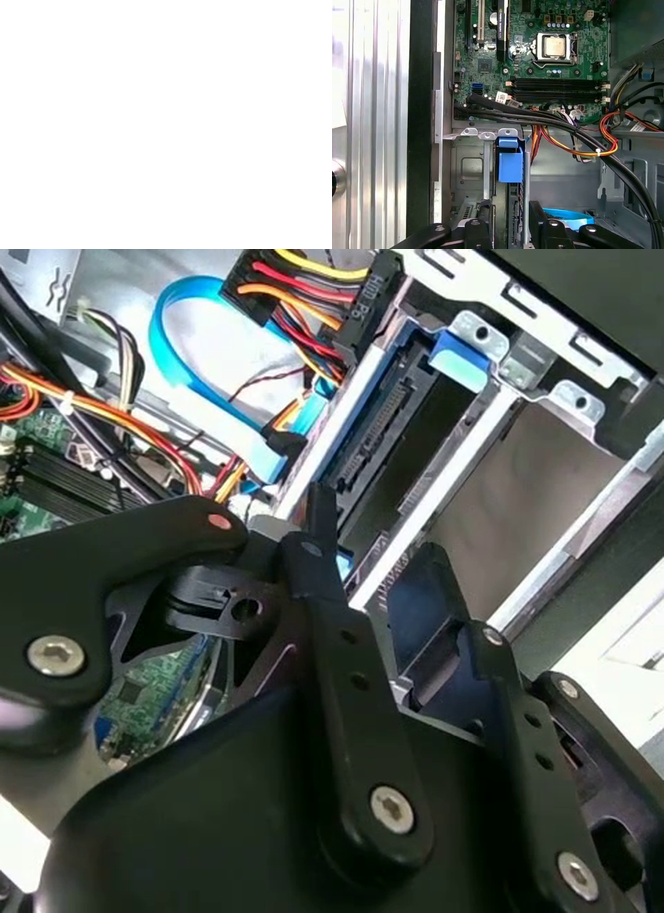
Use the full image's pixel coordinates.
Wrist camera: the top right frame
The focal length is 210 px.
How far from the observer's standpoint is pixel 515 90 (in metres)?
0.316

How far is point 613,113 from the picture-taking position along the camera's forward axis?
0.958ft

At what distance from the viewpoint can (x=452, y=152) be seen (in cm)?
33.3

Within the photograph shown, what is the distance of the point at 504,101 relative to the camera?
252mm

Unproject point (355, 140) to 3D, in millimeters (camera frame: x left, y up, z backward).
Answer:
(234, -23, -335)

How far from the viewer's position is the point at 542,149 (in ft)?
1.109

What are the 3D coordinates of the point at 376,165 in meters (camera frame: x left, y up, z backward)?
(0.201, -0.063, -0.336)

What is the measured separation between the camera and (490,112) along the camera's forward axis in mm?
254

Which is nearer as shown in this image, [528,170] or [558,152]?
[528,170]

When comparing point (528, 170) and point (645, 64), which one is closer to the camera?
point (528, 170)

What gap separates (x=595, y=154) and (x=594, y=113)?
0.354 ft

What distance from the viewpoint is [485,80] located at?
320 mm

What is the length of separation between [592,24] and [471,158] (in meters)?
0.289

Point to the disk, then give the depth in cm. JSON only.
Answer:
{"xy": [511, 167], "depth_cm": 18.1}

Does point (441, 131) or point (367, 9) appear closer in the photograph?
point (441, 131)

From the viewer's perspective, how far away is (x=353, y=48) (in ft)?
1.098

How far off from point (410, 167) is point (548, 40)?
10.71 inches

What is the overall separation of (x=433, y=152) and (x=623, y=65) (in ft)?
1.045

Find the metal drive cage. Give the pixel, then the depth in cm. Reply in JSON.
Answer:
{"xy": [467, 171], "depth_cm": 33.3}
